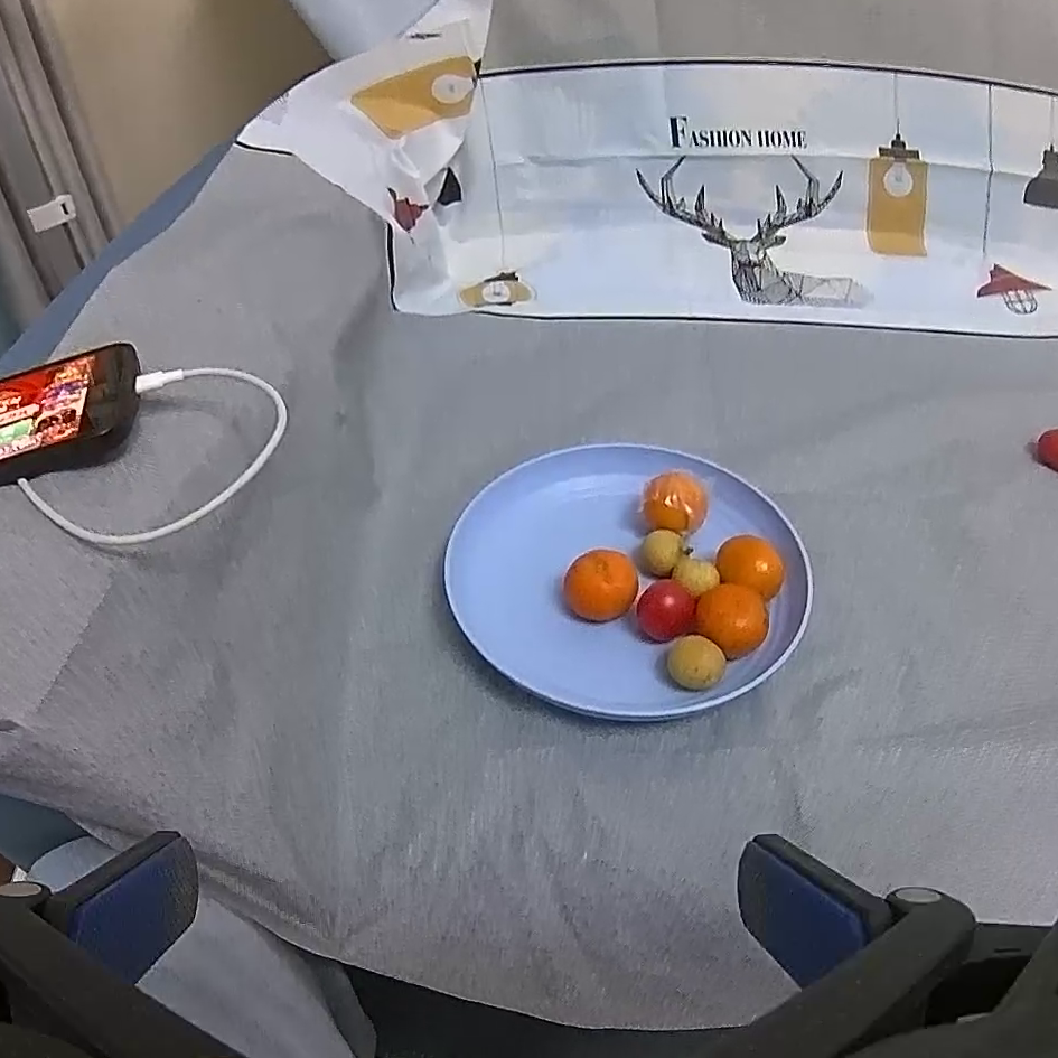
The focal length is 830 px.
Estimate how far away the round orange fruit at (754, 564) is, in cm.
43.8
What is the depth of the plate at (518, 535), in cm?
43.7
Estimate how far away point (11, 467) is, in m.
0.31
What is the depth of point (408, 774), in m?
0.39
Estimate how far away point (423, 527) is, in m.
0.49
